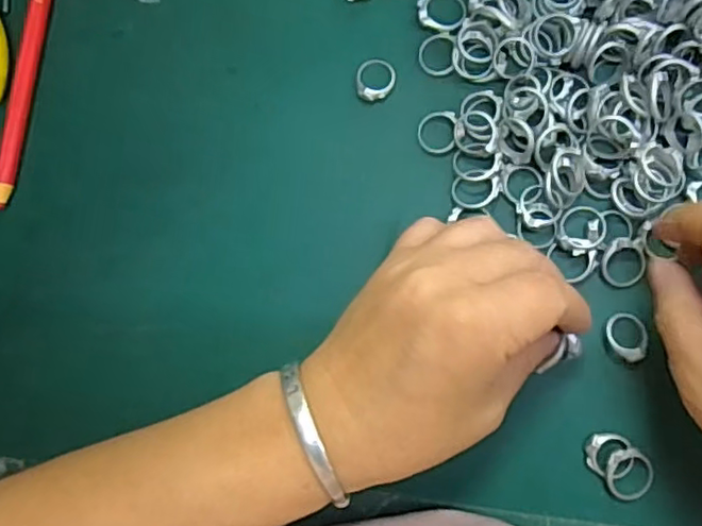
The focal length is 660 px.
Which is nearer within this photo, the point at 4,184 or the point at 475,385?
the point at 475,385

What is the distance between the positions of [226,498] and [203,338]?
10.9cm

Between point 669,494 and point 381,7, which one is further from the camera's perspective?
point 381,7

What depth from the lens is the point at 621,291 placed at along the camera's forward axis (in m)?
0.287

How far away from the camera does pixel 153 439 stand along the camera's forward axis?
0.251 metres

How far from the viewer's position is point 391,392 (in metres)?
0.222

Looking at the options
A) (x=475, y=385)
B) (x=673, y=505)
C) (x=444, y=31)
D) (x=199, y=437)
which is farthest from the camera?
(x=444, y=31)

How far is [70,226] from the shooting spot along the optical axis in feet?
1.099

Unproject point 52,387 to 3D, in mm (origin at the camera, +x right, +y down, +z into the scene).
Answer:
(-140, 59, 329)

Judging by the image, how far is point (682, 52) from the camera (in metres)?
0.285

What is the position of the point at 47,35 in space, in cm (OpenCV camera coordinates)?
(-15.0, -11.4, 34.1)

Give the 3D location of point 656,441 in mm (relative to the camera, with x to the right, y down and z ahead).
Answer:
(133, 77, 278)

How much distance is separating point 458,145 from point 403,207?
3.9cm

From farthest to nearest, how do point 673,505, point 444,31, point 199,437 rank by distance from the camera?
point 444,31 > point 673,505 > point 199,437

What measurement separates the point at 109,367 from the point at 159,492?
0.109 meters

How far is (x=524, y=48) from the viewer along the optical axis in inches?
11.91

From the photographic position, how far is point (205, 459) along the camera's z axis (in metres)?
0.237

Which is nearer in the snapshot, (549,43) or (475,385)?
(475,385)

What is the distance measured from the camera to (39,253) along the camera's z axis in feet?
1.094

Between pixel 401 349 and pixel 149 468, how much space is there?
10.0 centimetres

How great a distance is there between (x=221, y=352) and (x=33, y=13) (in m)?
0.193

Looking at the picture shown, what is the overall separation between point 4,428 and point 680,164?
1.096 feet

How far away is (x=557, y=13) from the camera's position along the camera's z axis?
293 mm
